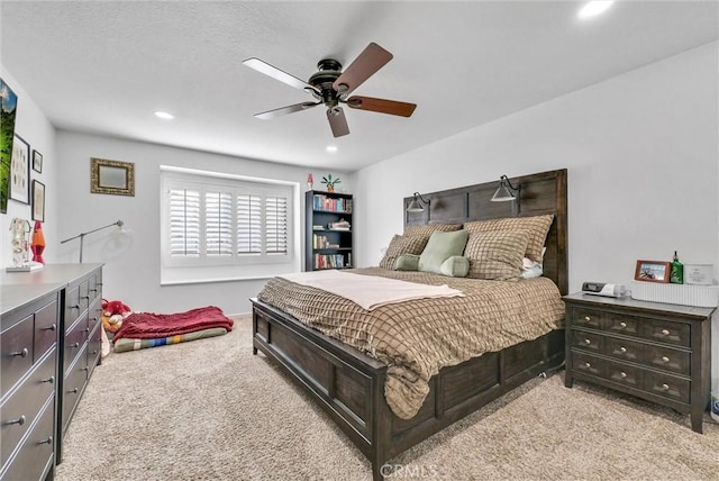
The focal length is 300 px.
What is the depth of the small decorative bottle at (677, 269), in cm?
208.8
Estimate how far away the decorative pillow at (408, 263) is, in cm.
328.7
